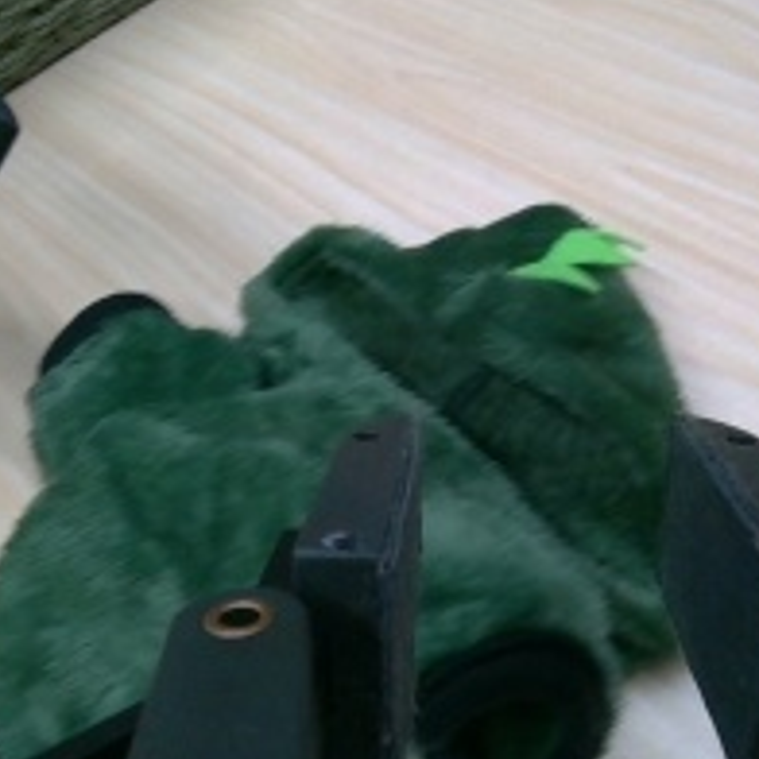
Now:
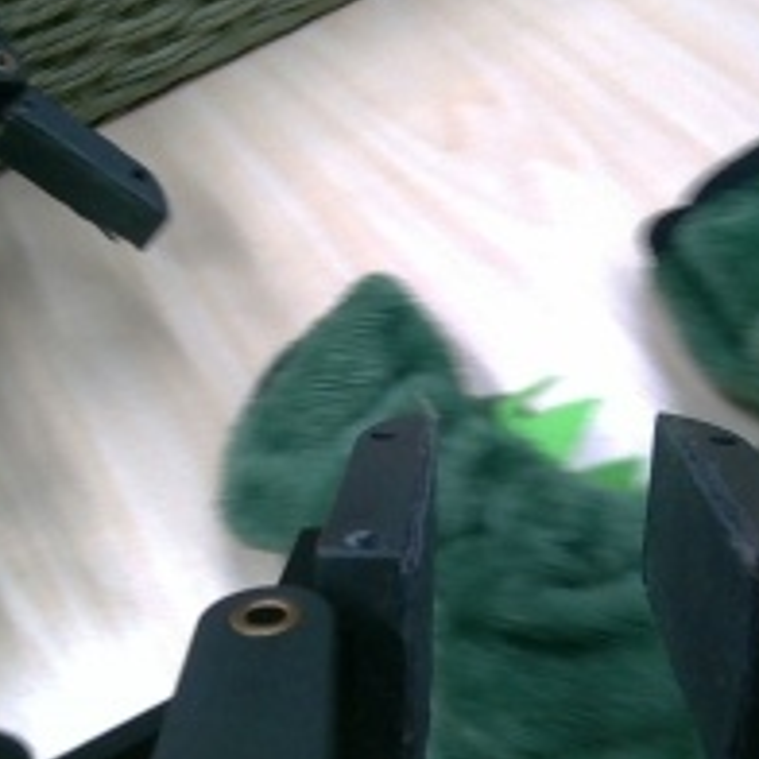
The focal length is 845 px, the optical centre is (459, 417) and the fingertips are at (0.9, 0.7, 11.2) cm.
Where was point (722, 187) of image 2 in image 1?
[50, 365]
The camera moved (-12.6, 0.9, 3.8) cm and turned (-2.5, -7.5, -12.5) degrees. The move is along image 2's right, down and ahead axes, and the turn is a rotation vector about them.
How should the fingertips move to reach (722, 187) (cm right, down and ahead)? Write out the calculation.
Match in image 1: (50, 365)
Lens distortion: small
Corrected for the turn = (50, 365) rotated by (2.5, 7.5, 12.5) degrees = (200, 260)
Disparity in x = 200 - 722 = -522 px
Pixels from centre = 200 - 459 = -259 px
Depth = (focal length · move right - pixels from centre · move ahead) / disparity = (845 · (-12.6) - (-259) · 3.8) / (-522) = (-10647 - (-984.2)) / (-522) = -9662.8 / (-522) = 18.5 cm
Right of the camera = (x - centre x) · depth / focal length = (722 - 459) · 18.5 / 845 = 5.8 cm
Down from the camera = (y - centre y) · depth / focal length = (187 - 417) · 18.5 / 845 = -5.0 cm
From the fingertips = (right, down, depth) - fingertips = (5.8, -5.0, 18.5) - (0.9, 0.7, 11.2) = (4.9, -5.7, 7.3) cm
Would closing now pinch that exact spot? no
